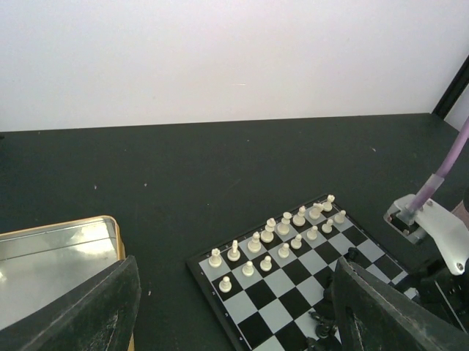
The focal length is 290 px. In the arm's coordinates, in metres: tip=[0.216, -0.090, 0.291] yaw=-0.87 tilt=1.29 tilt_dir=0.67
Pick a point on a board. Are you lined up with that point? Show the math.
Board: pixel (262, 314)
Spot straight below the gripper: below the picture
Offset right in the picture: about 0.060 m
Offset up in the picture: about 0.102 m
Picture right, in the arm's axes = (cos(yaw), sin(yaw)) = (cos(-0.87), sin(-0.87)) = (0.645, -0.764)
Picture up, in the arm's axes = (-sin(yaw), cos(yaw)) = (0.764, 0.645)
Move = offset right * picture right + offset up * picture up = 0.060 * (0.645, -0.764) + 0.102 * (0.764, 0.645) = (0.117, 0.020) m
Goal = tip + move = (0.216, -0.090) + (0.117, 0.020) = (0.333, -0.070) m
Distance to move = sqrt(0.117^2 + 0.020^2) = 0.119 m
Lined up (within 0.02 m)? 0.119 >= 0.02, so no
